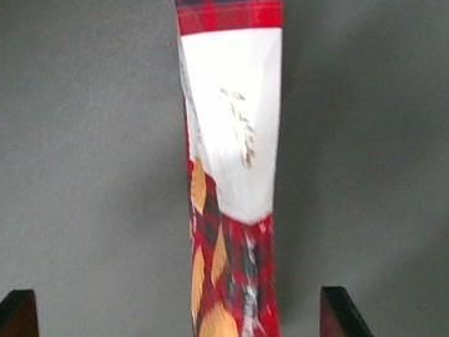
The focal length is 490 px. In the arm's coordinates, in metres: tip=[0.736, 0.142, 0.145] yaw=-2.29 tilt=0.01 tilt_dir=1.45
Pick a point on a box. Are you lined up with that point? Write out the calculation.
Box: at (233, 142)
Going straight down, the gripper lands at: (189, 201)
Gap right in the image ≈ 0.021 m
Gap up in the image ≈ 0.046 m
Image right, in the arm's axes = (cos(yaw), sin(yaw)) = (cos(-2.29), sin(-2.29)) = (-0.659, -0.752)
Image up, in the arm's axes = (-sin(yaw), cos(yaw)) = (0.752, -0.659)
Move = gap right × image right + gap up × image up = 0.021 × (-0.659, -0.752) + 0.046 × (0.752, -0.659) = (0.021, -0.046) m
New position = tip + move = (0.736, 0.142) + (0.021, -0.046) = (0.757, 0.096) m
Length of the move = √(0.021² + (-0.046)²) = 0.051 m
Lined up (within 0.02 m)? 0.051 ≥ 0.02, so no
